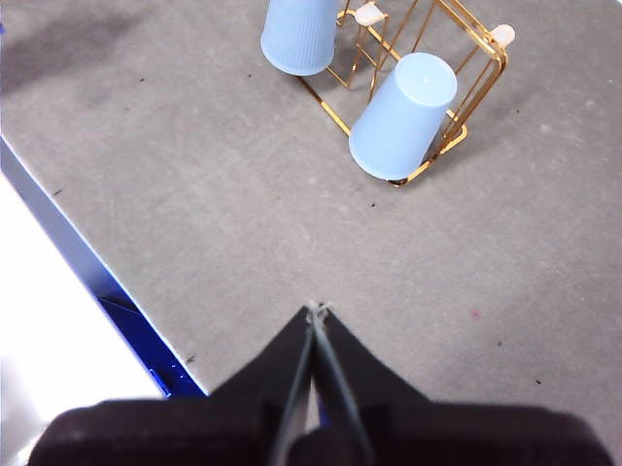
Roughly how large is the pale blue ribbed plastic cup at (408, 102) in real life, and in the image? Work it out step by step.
Actual size ≈ 12.5 cm
Edges: (371, 174), (433, 55)
Size in pixels = √((433 - 371)² + (174 - 55)²) = 134 px
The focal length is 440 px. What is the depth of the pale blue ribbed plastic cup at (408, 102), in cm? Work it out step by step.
Depth = focal length × actual size / size in pixels = 440 × 12.5 / 134 = 41.0 cm
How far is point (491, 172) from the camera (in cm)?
52.5
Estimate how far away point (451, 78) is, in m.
0.38
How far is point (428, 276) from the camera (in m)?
0.47
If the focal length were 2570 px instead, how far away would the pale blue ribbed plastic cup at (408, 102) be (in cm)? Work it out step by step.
Depth = focal length × actual size / size in pixels = 2570 × 12.5 / 134 = 239.7 cm
